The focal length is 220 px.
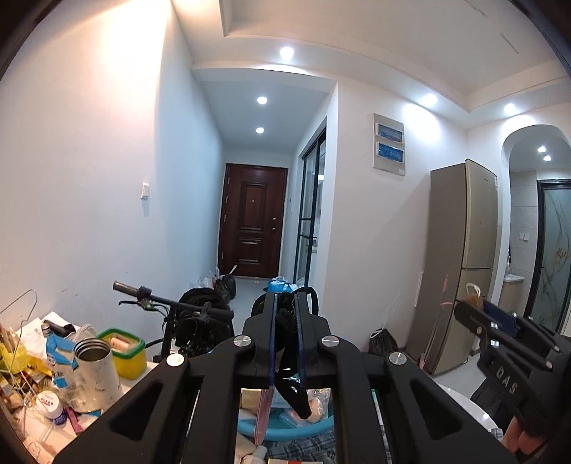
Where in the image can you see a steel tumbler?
(95,371)

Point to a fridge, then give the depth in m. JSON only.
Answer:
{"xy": [460, 256], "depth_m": 1.222}

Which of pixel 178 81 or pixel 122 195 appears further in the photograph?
pixel 178 81

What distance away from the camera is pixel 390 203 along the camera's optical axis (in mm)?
1576

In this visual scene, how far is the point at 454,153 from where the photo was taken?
5.344 ft

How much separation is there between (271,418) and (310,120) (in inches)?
108.80

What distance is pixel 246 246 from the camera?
13.445ft

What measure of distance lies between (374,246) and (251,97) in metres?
1.911

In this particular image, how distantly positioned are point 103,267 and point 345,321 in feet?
5.468

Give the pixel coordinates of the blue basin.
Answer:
[285,430]

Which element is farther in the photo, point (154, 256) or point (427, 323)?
point (427, 323)

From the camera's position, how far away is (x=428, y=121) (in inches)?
61.49

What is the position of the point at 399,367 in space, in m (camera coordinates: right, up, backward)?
(0.039, -0.043, -0.058)

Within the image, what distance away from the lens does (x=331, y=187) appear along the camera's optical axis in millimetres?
1581

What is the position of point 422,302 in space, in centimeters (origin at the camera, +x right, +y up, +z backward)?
(121.7, -54.6, -161.6)

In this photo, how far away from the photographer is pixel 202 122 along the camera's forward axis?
201.9 cm

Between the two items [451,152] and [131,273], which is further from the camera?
[451,152]

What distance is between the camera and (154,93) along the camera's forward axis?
3.006ft

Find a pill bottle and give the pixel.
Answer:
(49,403)

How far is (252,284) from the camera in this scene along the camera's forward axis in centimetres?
372.1

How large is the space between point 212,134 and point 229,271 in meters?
2.482

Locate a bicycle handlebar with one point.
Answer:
[171, 301]

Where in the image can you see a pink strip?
[264, 406]
